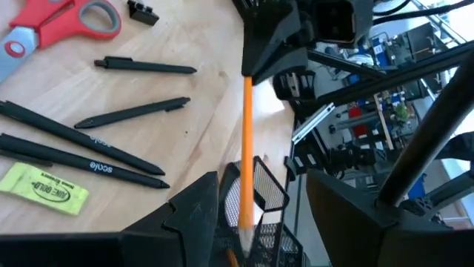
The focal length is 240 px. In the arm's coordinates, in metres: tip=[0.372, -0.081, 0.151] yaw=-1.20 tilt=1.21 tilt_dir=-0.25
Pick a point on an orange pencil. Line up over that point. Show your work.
Orange pencil: pixel (246, 214)
Going straight down, the gripper lands at: (87, 214)
Gap right in the image ~ 0.012 m
Gap up in the image ~ -0.012 m
Image right, in the arm's axes = (cos(yaw), sin(yaw)) = (cos(-1.20), sin(-1.20)) = (0.362, -0.932)
Image up, in the arm's axes = (-sin(yaw), cos(yaw)) = (0.932, 0.362)
Move = gap right * image right + gap up * image up = 0.012 * (0.362, -0.932) + (-0.012) * (0.932, 0.362) = (-0.007, -0.016) m
Goal = tip + move = (0.372, -0.081) + (-0.007, -0.016) = (0.365, -0.097) m
Length of the move = sqrt((-0.007)**2 + (-0.016)**2) = 0.017 m
Already lined up (within 0.02 m)? 0.017 < 0.02, so yes
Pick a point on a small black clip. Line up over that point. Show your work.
Small black clip: pixel (142, 14)
Going straight down, the gripper lands at: (87, 214)
Gap right in the image ~ -0.013 m (as if seen from straight overhead; perspective puts the point's pixel right of the landing spot)
Gap up in the image ~ 0.222 m
Image right, in the arm's axes = (cos(yaw), sin(yaw)) = (cos(-1.20), sin(-1.20)) = (0.362, -0.932)
Image up, in the arm's axes = (-sin(yaw), cos(yaw)) = (0.932, 0.362)
Move = gap right * image right + gap up * image up = -0.013 * (0.362, -0.932) + 0.222 * (0.932, 0.362) = (0.202, 0.092) m
Goal = tip + move = (0.372, -0.081) + (0.202, 0.092) = (0.574, 0.011) m
Length of the move = sqrt(0.202**2 + 0.092**2) = 0.222 m
Already lined up (within 0.02 m)? 0.222 >= 0.02, so no
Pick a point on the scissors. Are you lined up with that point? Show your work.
Scissors: pixel (41, 27)
Going straight down, the gripper lands at: (87, 214)
Gap right in the image ~ -0.079 m
Gap up in the image ~ 0.125 m
Image right, in the arm's axes = (cos(yaw), sin(yaw)) = (cos(-1.20), sin(-1.20)) = (0.362, -0.932)
Image up, in the arm's axes = (-sin(yaw), cos(yaw)) = (0.932, 0.362)
Move = gap right * image right + gap up * image up = -0.079 * (0.362, -0.932) + 0.125 * (0.932, 0.362) = (0.088, 0.119) m
Goal = tip + move = (0.372, -0.081) + (0.088, 0.119) = (0.460, 0.038) m
Length of the move = sqrt(0.088**2 + 0.119**2) = 0.148 m
Lined up (within 0.02 m)? 0.148 >= 0.02, so no
